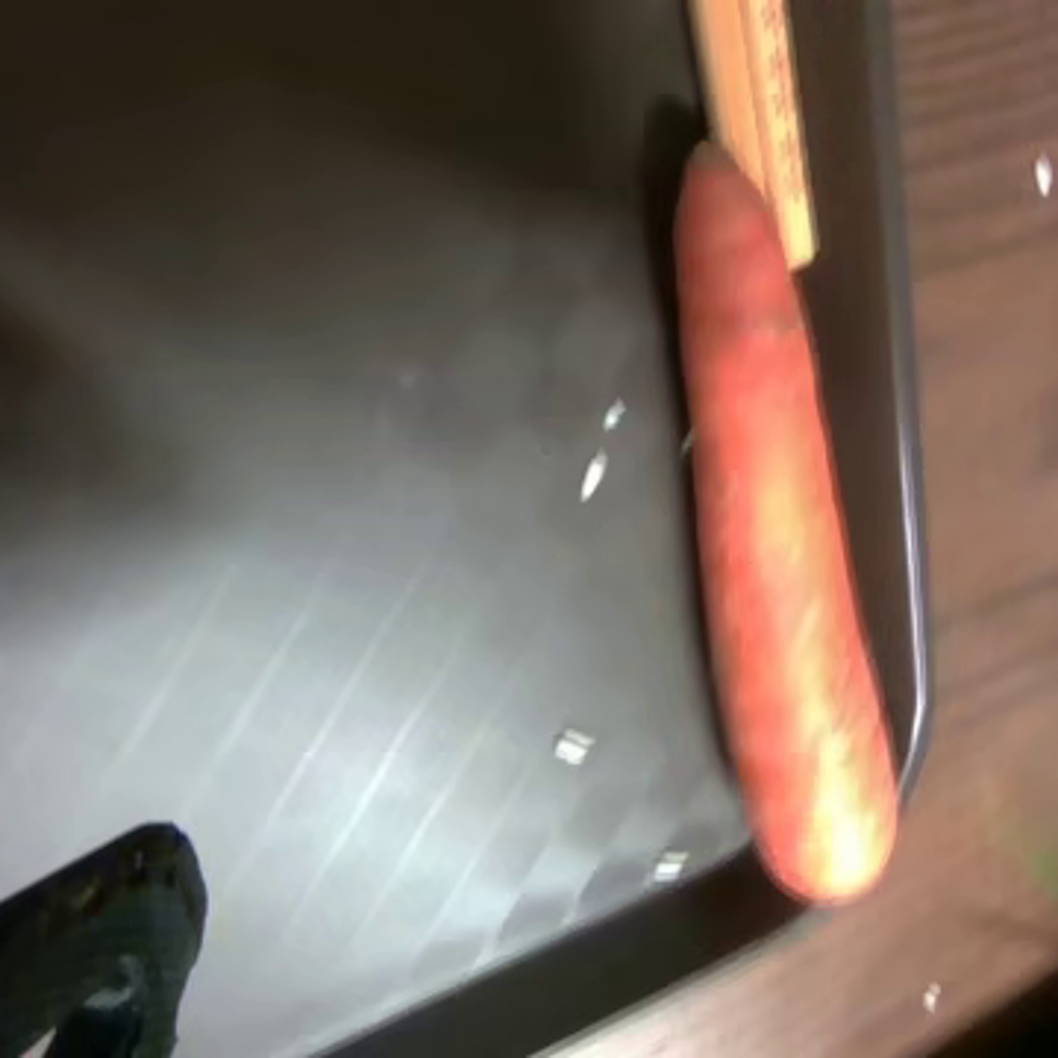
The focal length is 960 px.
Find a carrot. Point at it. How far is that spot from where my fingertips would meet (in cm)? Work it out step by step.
Where the fingertips would meet: pixel (640, 868), depth ≈ 9.5 cm
Carrot: pixel (797, 689), depth ≈ 16.3 cm
Ahead = object depth − fingertip depth = 16.3 − 9.5 = 6.8 cm
Right of the fingertips ≈ 2.6 cm
Down from the fingertips ≈ -0.7 cm
Total distance = √(ahead² + right² + down²) = √(6.8² + 2.6² + (-0.7)²) = 7.3 cm
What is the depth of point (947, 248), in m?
0.186
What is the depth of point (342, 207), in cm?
13.5
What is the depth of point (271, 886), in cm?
15.9
